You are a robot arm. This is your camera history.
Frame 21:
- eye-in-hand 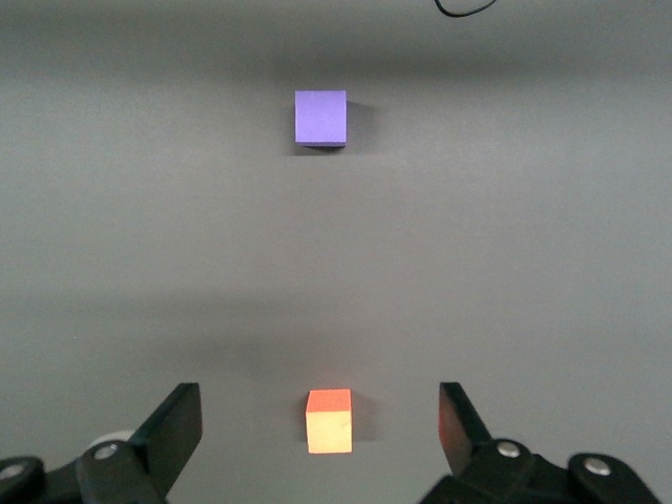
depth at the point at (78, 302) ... 590 millimetres.
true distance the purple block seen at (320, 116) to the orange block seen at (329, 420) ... 393 millimetres.
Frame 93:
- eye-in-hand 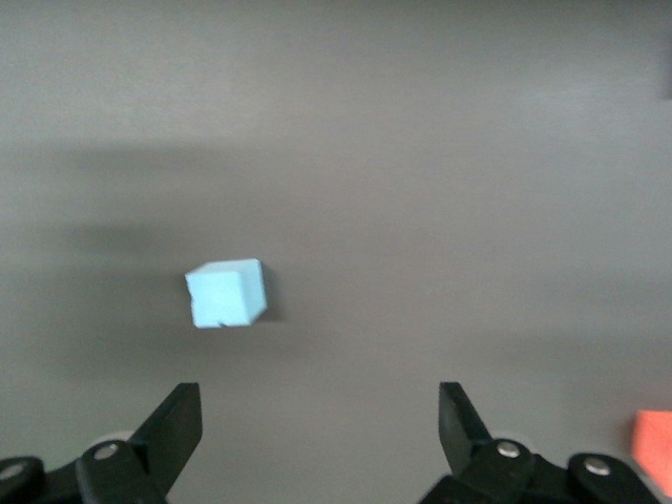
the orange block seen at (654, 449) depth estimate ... 445 millimetres.
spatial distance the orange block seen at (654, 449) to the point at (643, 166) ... 309 millimetres.
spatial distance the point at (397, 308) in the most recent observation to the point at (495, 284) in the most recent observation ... 113 millimetres.
